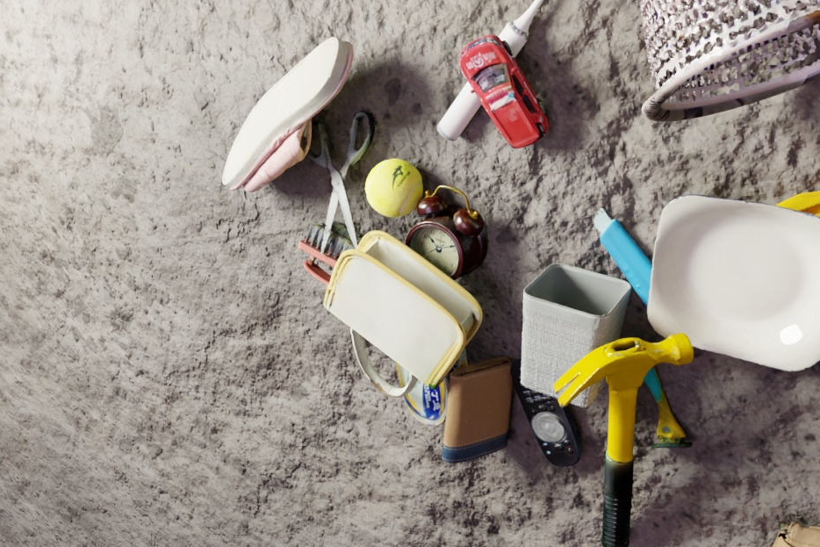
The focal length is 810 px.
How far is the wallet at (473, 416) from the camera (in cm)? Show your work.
Endpoints: (484, 361), (474, 459)
Real size ≈ 11.3 cm
Size in pixels = √((484 − 474)² + (459 − 361)²) = 99 px
Distance = focal length × real size / size in pixels = 810 × 11.3 / 99 = 92.5 cm
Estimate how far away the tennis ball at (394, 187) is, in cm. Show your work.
Endpoints: (364, 187), (423, 187)
Real size ≈ 6.6 cm
Size in pixels = 423 − 364 = 59 px
Distance = focal length × real size / size in pixels = 810 × 6.6 / 59 = 90.6 cm
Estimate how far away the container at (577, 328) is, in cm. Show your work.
Endpoints: (555, 264), (555, 397)
Real size ≈ 13.7 cm
Size in pixels = 397 − 264 = 133 px
Distance = focal length × real size / size in pixels = 810 × 13.7 / 133 = 83.4 cm
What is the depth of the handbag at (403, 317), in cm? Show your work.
Endpoints: (339, 256), (462, 351)
Real size ≈ 17.3 cm
Size in pixels = √((462 − 339)² + (351 − 256)²) = 155 px
Distance = focal length × real size / size in pixels = 810 × 17.3 / 155 = 90.4 cm
